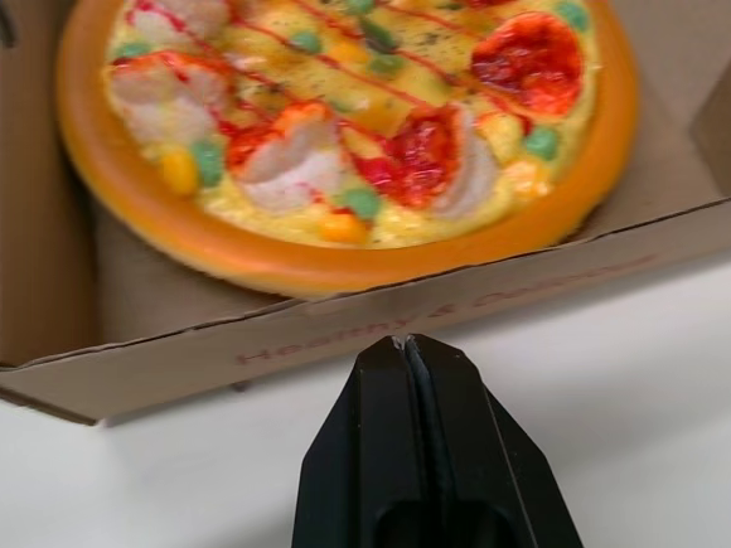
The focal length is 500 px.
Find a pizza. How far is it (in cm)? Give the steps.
Pixel: (367, 125)
Opposite edges: (124, 124), (590, 124)
Size in the image = 590 − 124 = 466 px
True size ≈ 11.9 cm
Distance = focal length × true size ÷ size in the image = 500 × 11.9 ÷ 466 = 12.8 cm
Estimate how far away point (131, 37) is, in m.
0.138
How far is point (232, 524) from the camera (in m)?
0.107
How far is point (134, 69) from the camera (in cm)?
12.3
